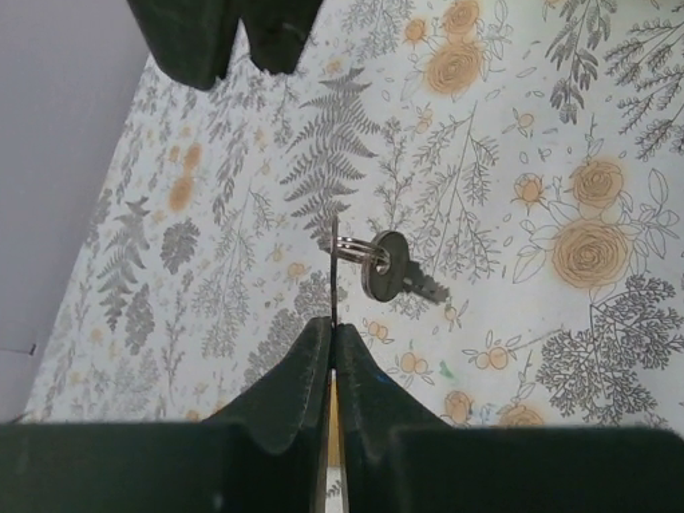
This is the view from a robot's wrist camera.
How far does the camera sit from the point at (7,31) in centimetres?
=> approx. 58.9 centimetres
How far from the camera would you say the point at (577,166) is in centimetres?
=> approx. 30.8 centimetres
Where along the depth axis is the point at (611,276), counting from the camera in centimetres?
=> approx. 28.2 centimetres
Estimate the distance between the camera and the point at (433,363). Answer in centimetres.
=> approx. 33.2 centimetres
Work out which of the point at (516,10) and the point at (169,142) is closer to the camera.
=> the point at (516,10)
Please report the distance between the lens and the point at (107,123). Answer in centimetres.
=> approx. 68.8 centimetres
